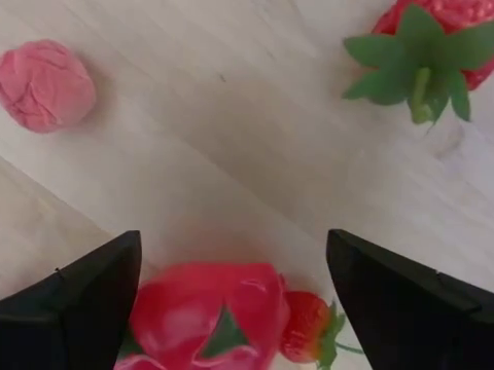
<question>Q: in the gripper's frame, how should the end effector translate to align with the little strawberry at pixel (308,324)? (in cm)</question>
<answer>Right 2.7 centimetres and down 3.0 centimetres.</answer>
<question>Q: in the gripper's frame, how should the end effector translate to align with the pink ball at pixel (42,84)? (in cm)</question>
<answer>Left 5.6 centimetres and up 5.0 centimetres.</answer>
<question>Q: in the gripper's frame, how should the end effector translate to align with the bigger strawberry at pixel (432,41)? (in cm)</question>
<answer>Right 4.6 centimetres and up 6.1 centimetres.</answer>
<question>Q: in the gripper's frame, how should the end effector translate to align with the red fruit at pixel (210,315)? (in cm)</question>
<answer>Left 0.8 centimetres and down 0.6 centimetres.</answer>
